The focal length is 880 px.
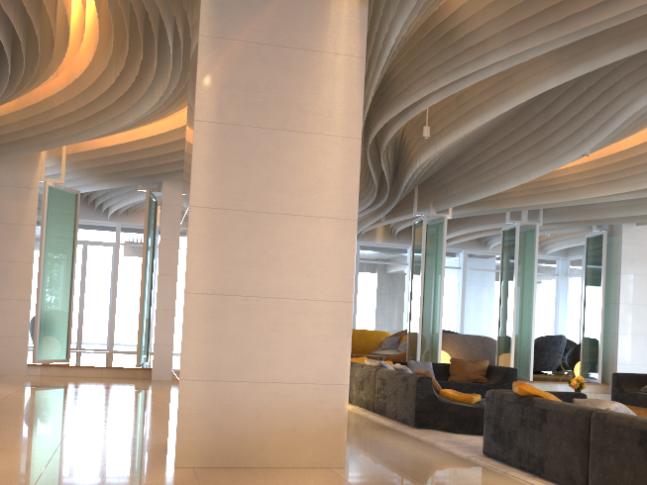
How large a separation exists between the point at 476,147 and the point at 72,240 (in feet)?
25.2

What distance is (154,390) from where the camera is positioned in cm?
1334

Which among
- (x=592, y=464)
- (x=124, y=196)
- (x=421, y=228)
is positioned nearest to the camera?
(x=592, y=464)

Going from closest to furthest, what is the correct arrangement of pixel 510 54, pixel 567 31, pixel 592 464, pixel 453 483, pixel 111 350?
1. pixel 592 464
2. pixel 453 483
3. pixel 567 31
4. pixel 510 54
5. pixel 111 350

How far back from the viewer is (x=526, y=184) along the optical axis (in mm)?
15732

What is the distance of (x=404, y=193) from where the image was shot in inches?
633

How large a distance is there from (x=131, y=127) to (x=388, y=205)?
648 centimetres

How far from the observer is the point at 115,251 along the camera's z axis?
23.0 m

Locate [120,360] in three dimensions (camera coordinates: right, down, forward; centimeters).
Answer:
(-416, 244, 1830)

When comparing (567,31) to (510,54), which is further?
(510,54)

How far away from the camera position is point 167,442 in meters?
7.56

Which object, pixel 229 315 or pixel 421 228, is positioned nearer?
pixel 229 315

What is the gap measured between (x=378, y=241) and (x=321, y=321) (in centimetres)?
1763

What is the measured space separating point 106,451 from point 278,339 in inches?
66.6

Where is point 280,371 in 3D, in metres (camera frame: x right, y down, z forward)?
(-0.31, 0.95, 6.48)

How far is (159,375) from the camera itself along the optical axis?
15.6 metres

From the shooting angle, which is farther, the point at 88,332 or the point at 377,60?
the point at 88,332

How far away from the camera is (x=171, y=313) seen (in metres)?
15.8

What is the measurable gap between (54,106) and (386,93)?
4.75 meters

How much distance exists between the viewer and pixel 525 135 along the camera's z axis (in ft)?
39.5

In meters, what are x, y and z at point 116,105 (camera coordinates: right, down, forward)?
(-2.57, -1.70, 11.37)

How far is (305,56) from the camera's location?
672 cm

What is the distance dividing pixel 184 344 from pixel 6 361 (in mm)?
10182
